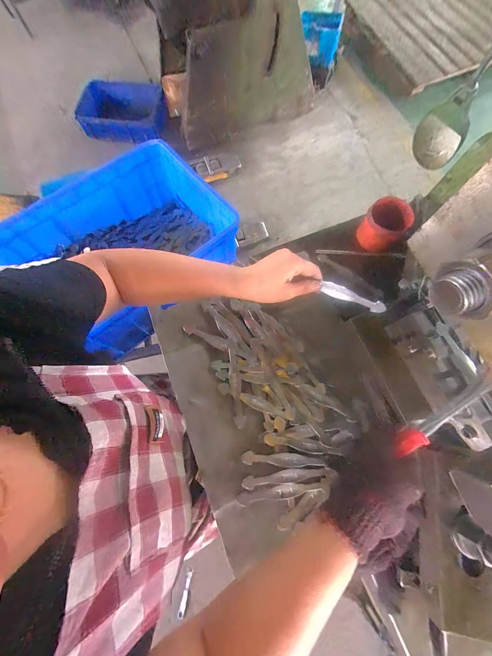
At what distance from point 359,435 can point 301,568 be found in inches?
8.22

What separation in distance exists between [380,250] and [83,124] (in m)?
1.943

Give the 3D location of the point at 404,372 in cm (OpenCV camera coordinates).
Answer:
(26.8, 7.5, 42.6)

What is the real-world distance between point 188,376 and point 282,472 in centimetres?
21.6

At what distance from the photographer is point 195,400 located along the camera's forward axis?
0.425 m

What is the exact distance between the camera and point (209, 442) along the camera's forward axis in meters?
0.402

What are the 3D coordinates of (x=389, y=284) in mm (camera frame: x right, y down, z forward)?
(301, -91, 528)

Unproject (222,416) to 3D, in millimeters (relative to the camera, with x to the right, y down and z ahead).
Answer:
(-40, 146, 419)

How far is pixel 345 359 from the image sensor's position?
454 millimetres

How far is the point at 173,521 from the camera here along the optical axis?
259 millimetres

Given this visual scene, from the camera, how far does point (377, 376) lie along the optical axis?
44.1 cm

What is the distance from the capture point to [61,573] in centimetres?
16.8

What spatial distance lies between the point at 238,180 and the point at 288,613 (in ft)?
6.082

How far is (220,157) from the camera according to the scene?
1.520 meters

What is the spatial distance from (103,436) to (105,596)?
10.9 cm

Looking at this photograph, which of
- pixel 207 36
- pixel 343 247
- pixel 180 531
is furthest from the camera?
pixel 207 36

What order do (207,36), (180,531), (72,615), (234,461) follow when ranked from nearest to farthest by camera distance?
(72,615), (180,531), (234,461), (207,36)

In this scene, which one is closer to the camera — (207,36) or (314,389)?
(314,389)

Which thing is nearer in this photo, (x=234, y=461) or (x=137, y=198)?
(x=234, y=461)

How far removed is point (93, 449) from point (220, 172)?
5.878 feet

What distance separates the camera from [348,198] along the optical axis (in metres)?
1.658

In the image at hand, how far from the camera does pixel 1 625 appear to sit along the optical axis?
0.146 meters

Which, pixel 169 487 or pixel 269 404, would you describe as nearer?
pixel 169 487
